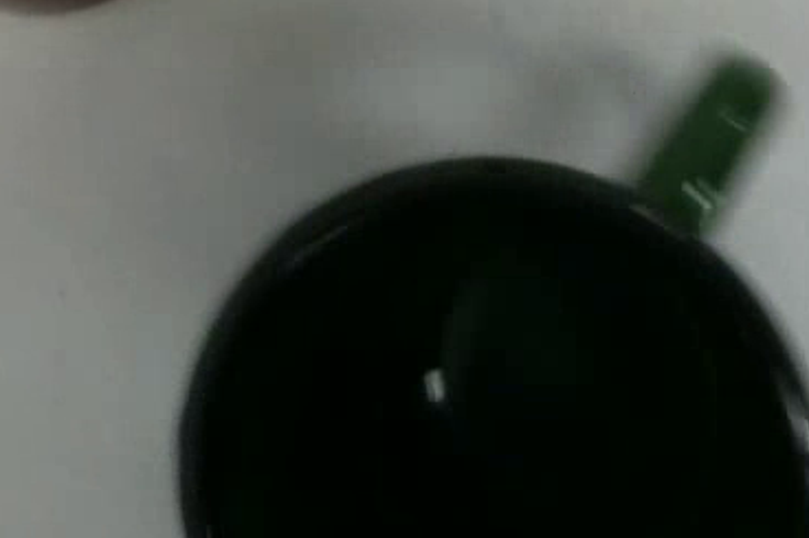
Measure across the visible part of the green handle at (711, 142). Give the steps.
Real span ≈ 1.3 cm
Edge pixels: (673, 121), (746, 162)
Span in the image = √((746 - 673)² + (162 - 121)²) = 84 px
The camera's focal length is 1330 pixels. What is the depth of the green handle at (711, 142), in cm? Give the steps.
Distance = focal length · real span / span in the image = 1330 · 1.3 / 84 = 20.6 cm
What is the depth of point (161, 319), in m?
0.267
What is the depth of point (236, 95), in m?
0.259
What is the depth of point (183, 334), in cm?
26.7
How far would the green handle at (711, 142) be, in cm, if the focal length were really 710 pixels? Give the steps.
Distance = focal length · real span / span in the image = 710 · 1.3 / 84 = 11.0 cm
